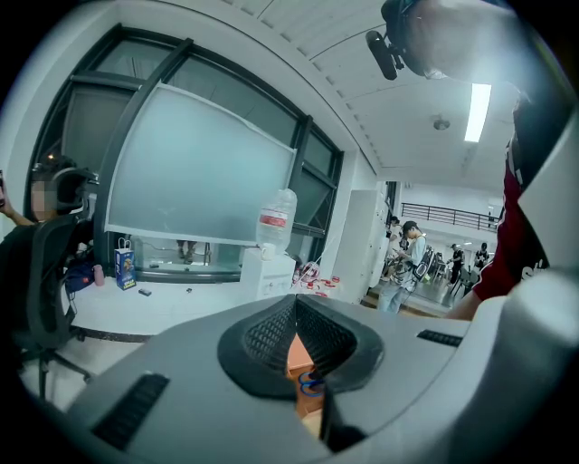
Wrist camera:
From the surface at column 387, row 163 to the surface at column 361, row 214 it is one hundred seventy-four centimetres.
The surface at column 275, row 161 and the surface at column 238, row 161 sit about forty-four centimetres from each other.
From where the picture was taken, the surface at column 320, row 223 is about two hundred twenty-four centimetres away.
